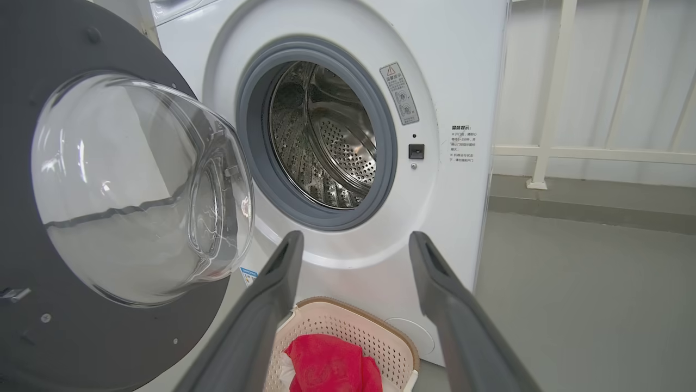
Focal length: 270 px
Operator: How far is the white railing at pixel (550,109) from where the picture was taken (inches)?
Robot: 36.3 in
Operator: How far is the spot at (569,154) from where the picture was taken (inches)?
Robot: 37.8 in
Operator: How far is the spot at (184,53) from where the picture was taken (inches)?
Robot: 19.5 in
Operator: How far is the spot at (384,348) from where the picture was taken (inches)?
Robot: 19.4 in
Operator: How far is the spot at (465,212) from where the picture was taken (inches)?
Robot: 14.5 in
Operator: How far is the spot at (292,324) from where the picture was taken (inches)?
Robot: 21.7 in
